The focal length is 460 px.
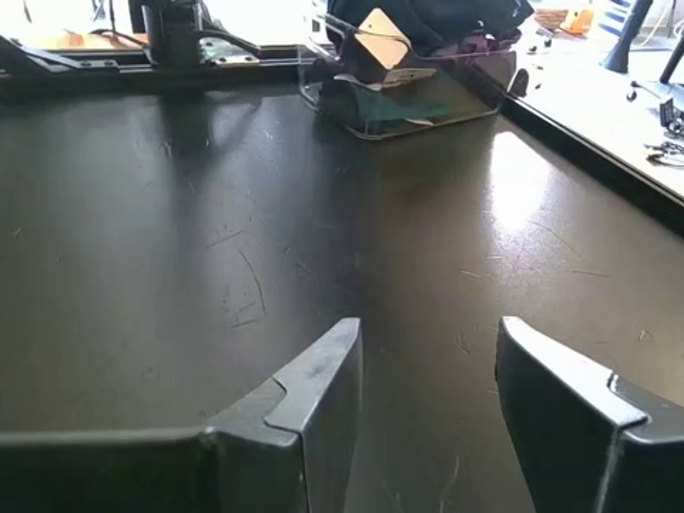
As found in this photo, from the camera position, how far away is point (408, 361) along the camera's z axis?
0.895 feet

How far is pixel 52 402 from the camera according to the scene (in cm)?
23.7

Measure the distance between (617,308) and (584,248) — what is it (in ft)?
0.23

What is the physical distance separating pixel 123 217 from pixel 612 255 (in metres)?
0.39

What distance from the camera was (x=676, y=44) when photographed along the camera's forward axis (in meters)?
3.23

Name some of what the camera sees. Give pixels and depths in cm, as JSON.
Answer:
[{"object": "pale tag", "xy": [379, 40], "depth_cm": 43.0}]

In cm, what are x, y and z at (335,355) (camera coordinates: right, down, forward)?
(-0.1, 1.8, 8.4)

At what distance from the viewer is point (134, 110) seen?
48.0cm

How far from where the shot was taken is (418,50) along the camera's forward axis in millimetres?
467

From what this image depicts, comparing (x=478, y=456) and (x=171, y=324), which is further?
(x=171, y=324)

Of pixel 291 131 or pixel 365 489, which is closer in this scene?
pixel 365 489

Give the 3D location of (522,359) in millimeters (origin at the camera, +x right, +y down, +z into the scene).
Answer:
(34, 19, 84)

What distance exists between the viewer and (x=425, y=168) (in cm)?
45.4

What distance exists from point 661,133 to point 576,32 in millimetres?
1639

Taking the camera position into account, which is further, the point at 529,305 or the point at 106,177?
the point at 106,177

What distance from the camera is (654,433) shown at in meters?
0.05

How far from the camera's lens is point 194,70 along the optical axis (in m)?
0.52

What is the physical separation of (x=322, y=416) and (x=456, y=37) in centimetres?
49.0
